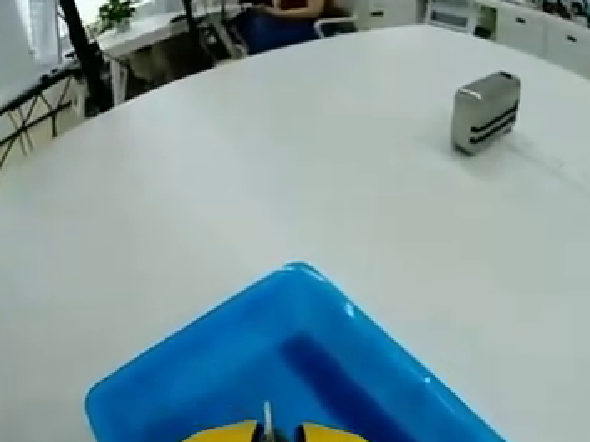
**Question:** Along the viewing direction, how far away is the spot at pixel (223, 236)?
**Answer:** Approx. 0.265 m

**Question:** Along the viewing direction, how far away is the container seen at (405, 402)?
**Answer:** Approx. 0.129 m

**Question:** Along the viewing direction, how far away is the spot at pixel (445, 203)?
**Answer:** Approx. 0.271 m

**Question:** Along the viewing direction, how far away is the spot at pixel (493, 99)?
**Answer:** Approx. 0.292 m

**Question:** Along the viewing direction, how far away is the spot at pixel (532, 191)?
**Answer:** Approx. 0.274 m

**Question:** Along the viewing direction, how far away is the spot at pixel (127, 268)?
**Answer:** Approx. 0.249 m

